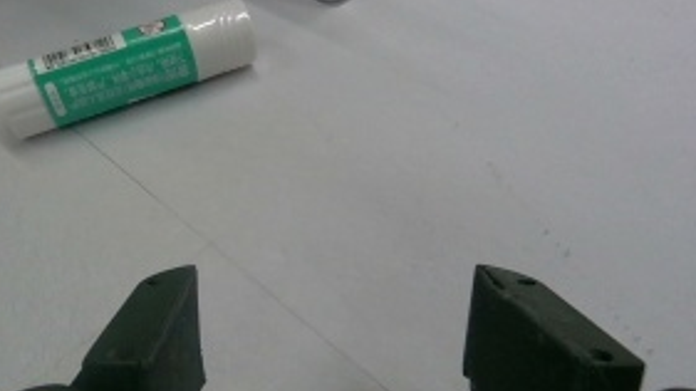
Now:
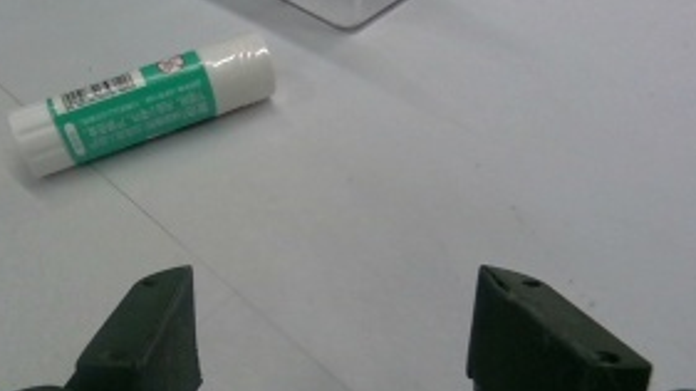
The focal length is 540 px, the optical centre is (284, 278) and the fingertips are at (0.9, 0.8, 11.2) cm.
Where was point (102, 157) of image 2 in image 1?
[84, 120]
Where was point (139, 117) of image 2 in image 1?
[120, 78]
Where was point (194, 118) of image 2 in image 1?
[175, 82]
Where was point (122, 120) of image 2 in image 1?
[103, 80]
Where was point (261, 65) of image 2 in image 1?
[241, 30]
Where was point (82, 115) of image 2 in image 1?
[62, 74]
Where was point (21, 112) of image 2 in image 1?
[1, 72]
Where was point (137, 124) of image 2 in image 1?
[118, 86]
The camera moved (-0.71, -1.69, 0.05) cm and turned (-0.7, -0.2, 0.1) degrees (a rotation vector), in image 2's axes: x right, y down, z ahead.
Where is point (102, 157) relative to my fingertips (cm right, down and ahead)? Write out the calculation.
Match in image 1: (84, 120)
Lens distortion: small
Without the rotation = (84, 120) rotated by (0.7, 0.2, -0.1) degrees = (85, 113)
Parallax in y = 113 - 157 = -44 px
Pixels from centre = 113 - 278 = -165 px
Depth = (focal length · move down - pixels from centre · move ahead) / parallax = (540 · (-1.69) - (-165) · 0.05) / (-44) = (-912.6 - (-8.25)) / (-44) = -904.35 / (-44) = 20.6 cm
Right of the camera = (x - centre x) · depth / focal length = (102 - 284) · 20.6 / 540 = -6.9 cm
Down from the camera = (y - centre y) · depth / focal length = (157 - 278) · 20.6 / 540 = -4.6 cm
From the fingertips = (right, down, depth) - fingertips = (-6.9, -4.6, 20.6) - (0.9, 0.8, 11.2) = (-7.8, -5.4, 9.4) cm
Between the fingers? no
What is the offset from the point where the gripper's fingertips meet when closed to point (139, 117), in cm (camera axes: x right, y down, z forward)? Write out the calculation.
Match in image 1: (120, 78)
Lens distortion: small
Without the rotation = (120, 78) rotated by (0.7, 0.2, -0.1) degrees = (121, 71)
Parallax in y = 71 - 117 = -46 px
Pixels from centre = 71 - 278 = -207 px
Depth = (focal length · move down - pixels from centre · move ahead) / parallax = (540 · (-1.69) - (-207) · 0.05) / (-46) = (-912.6 - (-10.35)) / (-46) = -902.25 / (-46) = 19.6 cm
Right of the camera = (x - centre x) · depth / focal length = (139 - 284) · 19.6 / 540 = -5.3 cm
Down from the camera = (y - centre y) · depth / focal length = (117 - 278) · 19.6 / 540 = -5.8 cm
From the fingertips = (right, down, depth) - fingertips = (-5.3, -5.8, 19.6) - (0.9, 0.8, 11.2) = (-6.2, -6.6, 8.4) cm
Between the fingers? no
